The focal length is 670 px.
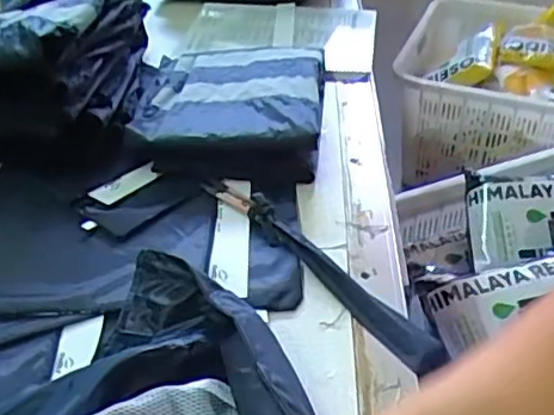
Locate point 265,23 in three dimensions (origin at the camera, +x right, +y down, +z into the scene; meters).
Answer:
(-0.020, -0.328, 1.192)

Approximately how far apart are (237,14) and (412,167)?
121.2 centimetres

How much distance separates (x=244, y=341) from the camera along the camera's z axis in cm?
52.1

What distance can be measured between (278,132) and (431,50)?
7.230 feet

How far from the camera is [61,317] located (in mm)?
599

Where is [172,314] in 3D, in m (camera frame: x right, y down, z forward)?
(-0.091, 0.093, 0.583)

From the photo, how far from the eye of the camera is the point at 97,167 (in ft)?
2.47

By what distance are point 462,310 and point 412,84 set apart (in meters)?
1.03

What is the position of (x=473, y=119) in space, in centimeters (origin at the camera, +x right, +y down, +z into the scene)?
(61.4, -27.4, 211.1)

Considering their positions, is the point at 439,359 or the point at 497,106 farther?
the point at 497,106

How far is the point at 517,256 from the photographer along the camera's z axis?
1.42m

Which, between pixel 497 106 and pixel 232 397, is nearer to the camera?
pixel 232 397

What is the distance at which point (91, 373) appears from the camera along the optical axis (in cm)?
48.7

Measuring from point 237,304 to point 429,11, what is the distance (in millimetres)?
2431

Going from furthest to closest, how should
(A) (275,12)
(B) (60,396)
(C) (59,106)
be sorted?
(A) (275,12) > (C) (59,106) > (B) (60,396)

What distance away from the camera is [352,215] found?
728 mm

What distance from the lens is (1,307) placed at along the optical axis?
0.61 m

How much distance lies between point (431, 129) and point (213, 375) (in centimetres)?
174.1

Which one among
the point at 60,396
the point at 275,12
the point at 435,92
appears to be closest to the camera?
the point at 60,396

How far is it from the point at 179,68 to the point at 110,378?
530mm

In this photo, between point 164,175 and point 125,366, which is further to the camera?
point 164,175

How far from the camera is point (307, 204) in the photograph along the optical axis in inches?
28.89

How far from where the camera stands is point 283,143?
754 millimetres
